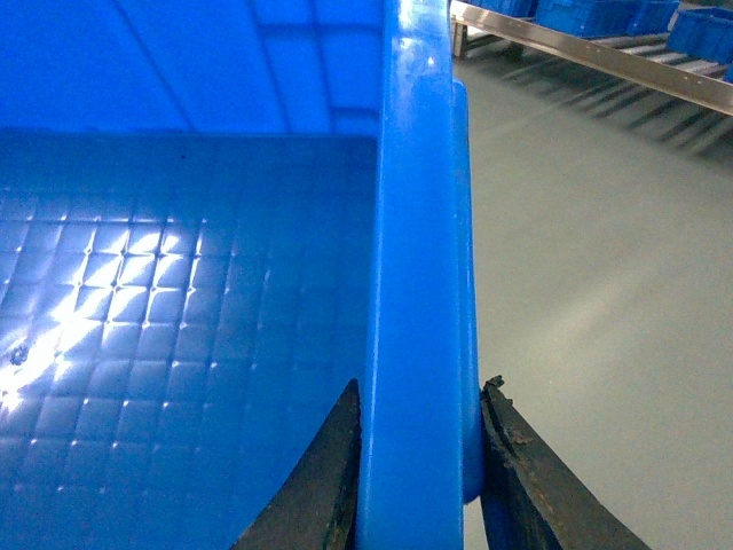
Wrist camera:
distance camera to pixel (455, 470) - 6.8 cm
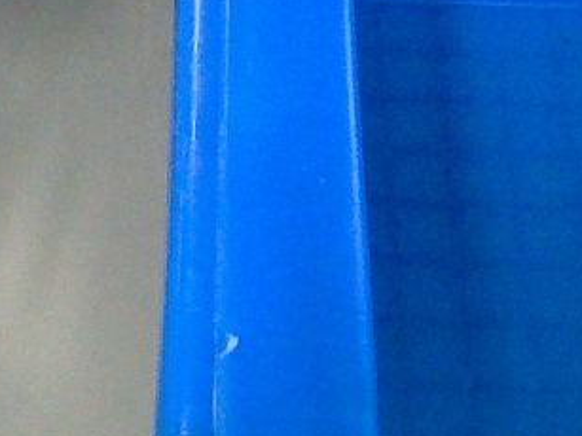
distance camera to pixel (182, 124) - 9.0 cm
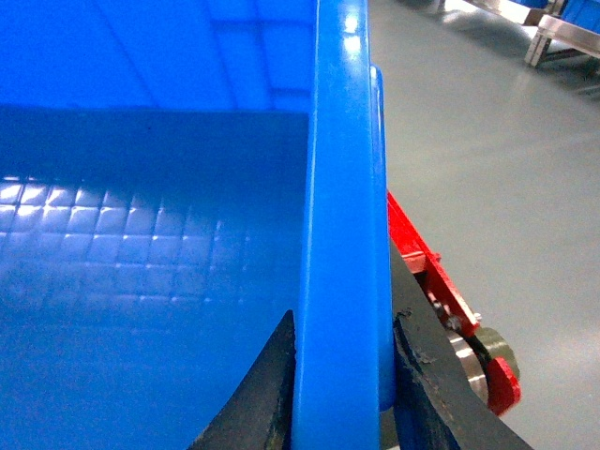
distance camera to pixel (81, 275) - 25.1 cm
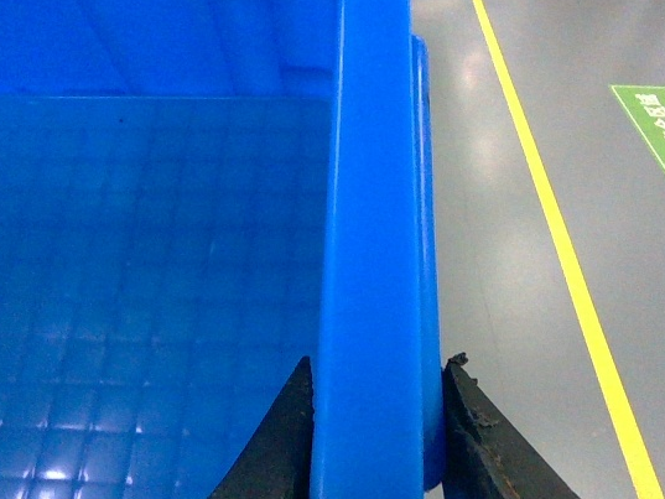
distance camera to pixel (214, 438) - 21.6 cm
